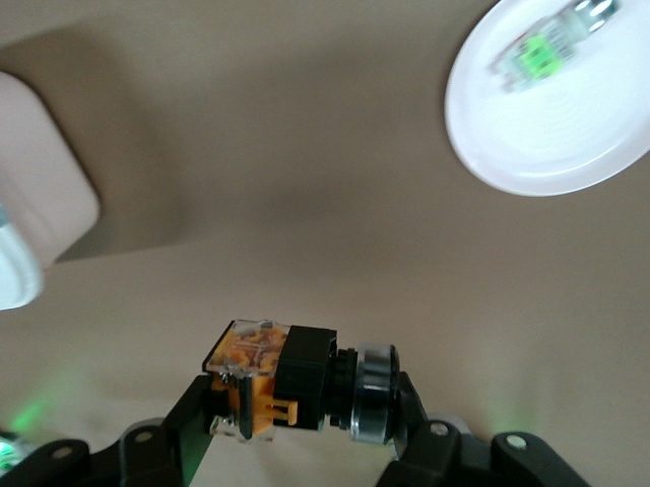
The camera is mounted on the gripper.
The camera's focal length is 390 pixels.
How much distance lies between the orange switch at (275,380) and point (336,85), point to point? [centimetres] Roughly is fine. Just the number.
31
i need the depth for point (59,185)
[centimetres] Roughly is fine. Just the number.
42
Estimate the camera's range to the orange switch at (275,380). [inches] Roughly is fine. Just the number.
5
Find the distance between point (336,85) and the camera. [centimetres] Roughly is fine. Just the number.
37
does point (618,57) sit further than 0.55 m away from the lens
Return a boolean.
False
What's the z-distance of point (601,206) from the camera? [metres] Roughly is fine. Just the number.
0.38
